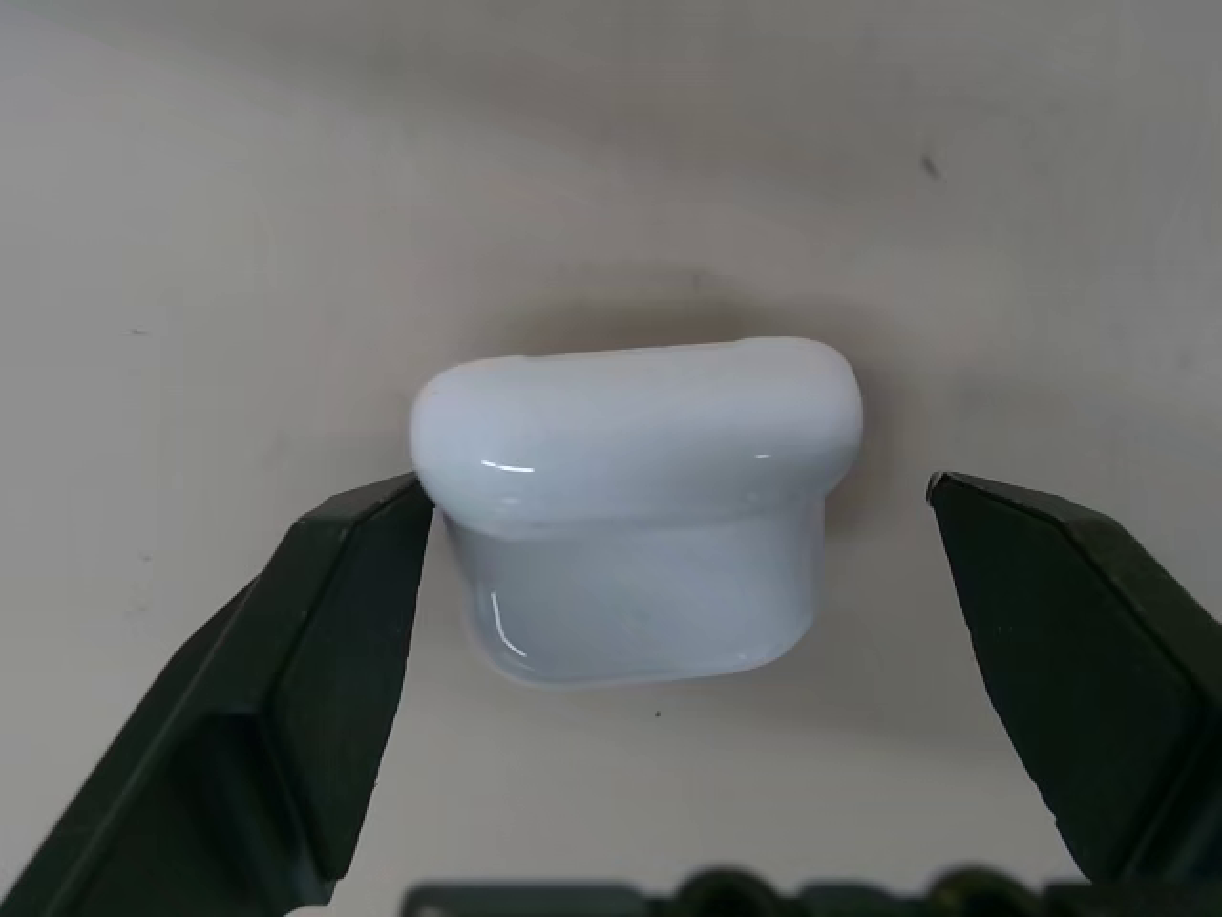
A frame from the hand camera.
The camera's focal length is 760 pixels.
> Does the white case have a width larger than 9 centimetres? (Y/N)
N
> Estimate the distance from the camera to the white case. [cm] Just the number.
8.3
